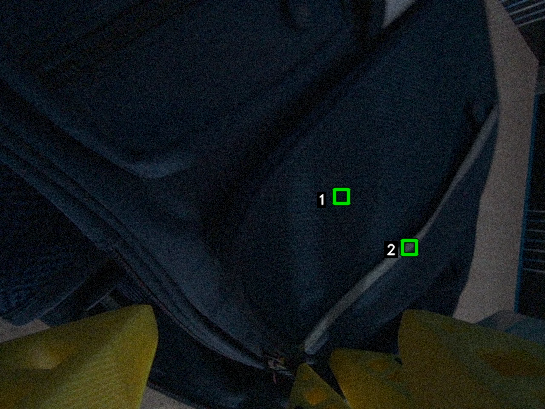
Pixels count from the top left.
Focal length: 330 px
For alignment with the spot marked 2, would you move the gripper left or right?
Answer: Right
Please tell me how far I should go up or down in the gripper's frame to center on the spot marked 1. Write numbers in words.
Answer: Up by one centimetre
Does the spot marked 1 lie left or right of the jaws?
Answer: Right
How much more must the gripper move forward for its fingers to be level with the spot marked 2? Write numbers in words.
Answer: Nine centimetres
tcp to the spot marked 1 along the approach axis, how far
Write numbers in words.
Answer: Six centimetres
